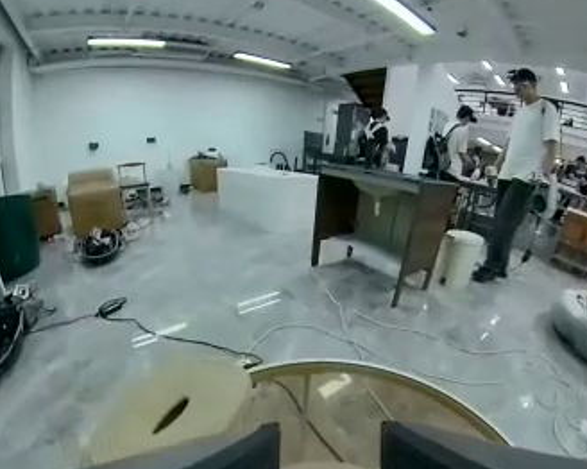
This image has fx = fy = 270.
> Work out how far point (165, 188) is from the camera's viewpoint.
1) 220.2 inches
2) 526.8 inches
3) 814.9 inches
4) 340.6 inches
1) 220.2 inches
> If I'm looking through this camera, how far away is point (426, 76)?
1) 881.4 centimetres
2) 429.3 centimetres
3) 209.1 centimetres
2) 429.3 centimetres
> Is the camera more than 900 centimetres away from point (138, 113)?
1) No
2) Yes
1) No
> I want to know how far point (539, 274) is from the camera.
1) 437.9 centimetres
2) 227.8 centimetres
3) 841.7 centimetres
2) 227.8 centimetres
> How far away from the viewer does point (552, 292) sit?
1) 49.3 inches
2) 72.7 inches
2) 72.7 inches
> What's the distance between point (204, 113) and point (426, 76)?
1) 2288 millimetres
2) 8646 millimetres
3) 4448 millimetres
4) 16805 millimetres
3) 4448 millimetres
